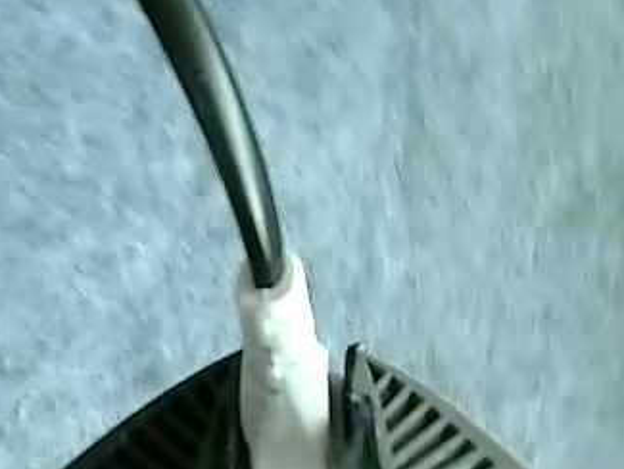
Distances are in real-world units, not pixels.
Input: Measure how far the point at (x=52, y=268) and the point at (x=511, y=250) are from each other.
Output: ~11.0 cm
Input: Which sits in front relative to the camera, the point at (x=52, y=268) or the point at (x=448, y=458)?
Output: The point at (x=448, y=458)
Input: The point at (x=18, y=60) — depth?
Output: ~14.7 cm
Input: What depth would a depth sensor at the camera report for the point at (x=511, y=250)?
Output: ~21.1 cm
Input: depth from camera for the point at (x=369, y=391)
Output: ~11.8 cm
